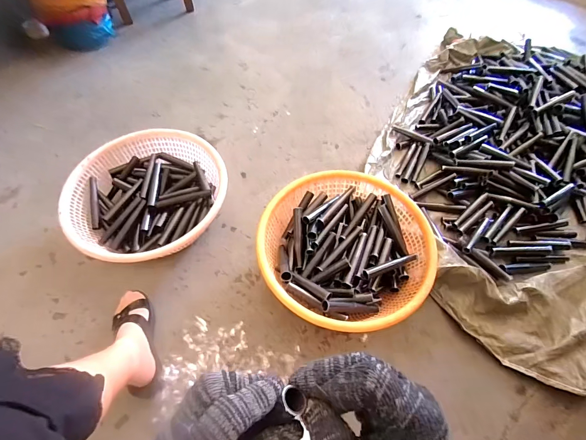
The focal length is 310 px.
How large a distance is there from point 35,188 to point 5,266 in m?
0.250

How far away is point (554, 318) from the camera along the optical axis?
0.733m

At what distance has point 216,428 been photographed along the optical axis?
0.180 m

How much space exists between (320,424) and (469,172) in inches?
35.32

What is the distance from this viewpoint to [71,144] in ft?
3.464

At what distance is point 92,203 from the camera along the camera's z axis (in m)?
0.837

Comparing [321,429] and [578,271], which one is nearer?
[321,429]

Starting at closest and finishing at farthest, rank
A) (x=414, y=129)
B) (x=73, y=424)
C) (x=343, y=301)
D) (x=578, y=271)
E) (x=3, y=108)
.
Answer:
(x=73, y=424) → (x=343, y=301) → (x=578, y=271) → (x=414, y=129) → (x=3, y=108)

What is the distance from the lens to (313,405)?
8.19 inches

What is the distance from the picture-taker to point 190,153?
36.24 inches

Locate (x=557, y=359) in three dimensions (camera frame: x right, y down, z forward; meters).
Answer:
(0.592, 0.312, 0.701)

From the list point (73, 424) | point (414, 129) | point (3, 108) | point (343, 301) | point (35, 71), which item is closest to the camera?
point (73, 424)

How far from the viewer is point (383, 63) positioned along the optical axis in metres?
1.259

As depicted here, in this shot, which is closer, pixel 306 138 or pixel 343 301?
pixel 343 301

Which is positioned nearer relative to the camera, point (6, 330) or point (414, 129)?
point (6, 330)

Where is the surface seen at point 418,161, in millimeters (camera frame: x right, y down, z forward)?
(393, -184, 983)

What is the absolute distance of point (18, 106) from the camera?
1.166 meters

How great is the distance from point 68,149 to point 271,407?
1170 mm

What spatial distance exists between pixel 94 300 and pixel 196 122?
2.110ft

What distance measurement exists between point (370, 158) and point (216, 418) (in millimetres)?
906

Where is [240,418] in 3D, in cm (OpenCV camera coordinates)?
(-3.2, 11.8, 18.7)

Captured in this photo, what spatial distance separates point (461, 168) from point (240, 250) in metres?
0.677

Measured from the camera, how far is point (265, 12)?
57.97 inches
